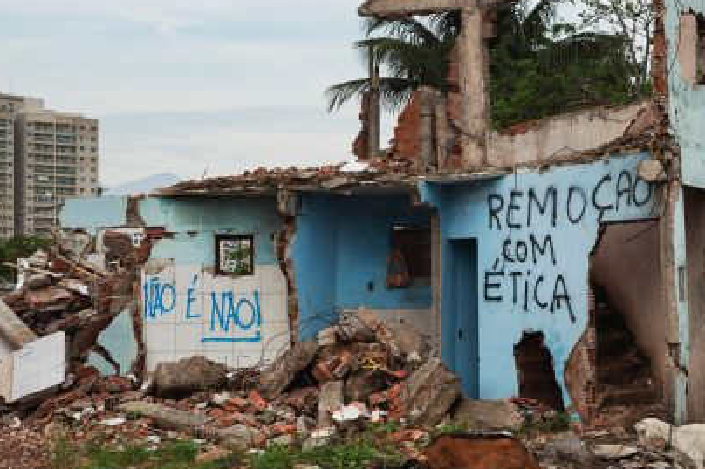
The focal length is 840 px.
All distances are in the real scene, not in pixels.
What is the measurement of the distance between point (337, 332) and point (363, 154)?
566 cm

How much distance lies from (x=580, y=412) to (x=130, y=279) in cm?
762

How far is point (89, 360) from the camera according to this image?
13.7m

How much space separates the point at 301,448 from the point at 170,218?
18.3 ft

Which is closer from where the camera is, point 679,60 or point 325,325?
point 679,60

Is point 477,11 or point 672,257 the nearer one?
point 672,257

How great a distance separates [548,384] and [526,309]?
4.23 feet

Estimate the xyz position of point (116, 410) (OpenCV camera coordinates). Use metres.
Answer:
(-3.45, 2.57, 12.03)

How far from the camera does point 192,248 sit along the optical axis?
1410cm

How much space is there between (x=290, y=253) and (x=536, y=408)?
183 inches

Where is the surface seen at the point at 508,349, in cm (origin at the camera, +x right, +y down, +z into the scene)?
(222, 164, 1195)

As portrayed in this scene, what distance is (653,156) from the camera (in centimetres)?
1023

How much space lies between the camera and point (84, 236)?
17.0 m

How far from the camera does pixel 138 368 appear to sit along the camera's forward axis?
13748mm

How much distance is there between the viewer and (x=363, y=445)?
31.8 feet

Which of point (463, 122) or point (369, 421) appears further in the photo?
point (463, 122)

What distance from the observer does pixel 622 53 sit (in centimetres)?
2206

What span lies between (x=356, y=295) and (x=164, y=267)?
3293 millimetres

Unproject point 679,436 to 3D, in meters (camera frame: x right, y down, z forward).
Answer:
(2.91, 1.80, 7.47)

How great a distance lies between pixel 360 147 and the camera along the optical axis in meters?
17.5

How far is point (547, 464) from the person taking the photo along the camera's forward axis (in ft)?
28.6
